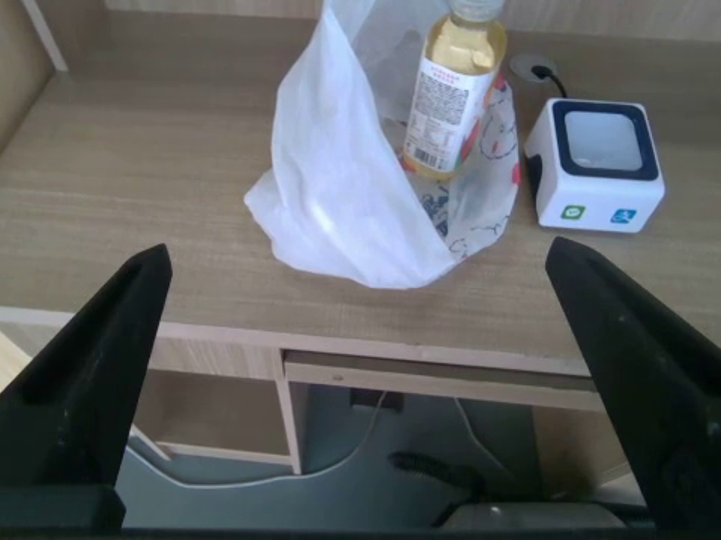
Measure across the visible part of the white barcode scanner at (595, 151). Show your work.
Physical size ≈ 12.2 cm
Edge pixels: (590, 228), (599, 103)
Apparent size = √((599 − 590)² + (228 − 103)²) = 125 px
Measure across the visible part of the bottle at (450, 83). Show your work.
Physical size ≈ 6.0 cm
Edge pixels: (418, 73), (485, 95)
Apparent size = √((485 − 418)² + (95 − 73)²) = 71 px
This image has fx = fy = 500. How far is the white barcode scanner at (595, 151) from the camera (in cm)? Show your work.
Depth = focal length × physical size / apparent size = 500 × 12.2 / 125 = 48.8 cm
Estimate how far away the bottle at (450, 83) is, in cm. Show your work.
Depth = focal length × physical size / apparent size = 500 × 6.0 / 71 = 42.3 cm
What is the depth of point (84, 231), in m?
0.461
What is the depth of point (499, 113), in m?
0.484
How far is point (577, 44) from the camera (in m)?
0.646
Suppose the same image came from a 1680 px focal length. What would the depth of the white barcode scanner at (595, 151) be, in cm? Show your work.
Depth = focal length × physical size / apparent size = 1680 × 12.2 / 125 = 164.0 cm
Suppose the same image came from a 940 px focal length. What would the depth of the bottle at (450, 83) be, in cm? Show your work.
Depth = focal length × physical size / apparent size = 940 × 6.0 / 71 = 79.4 cm
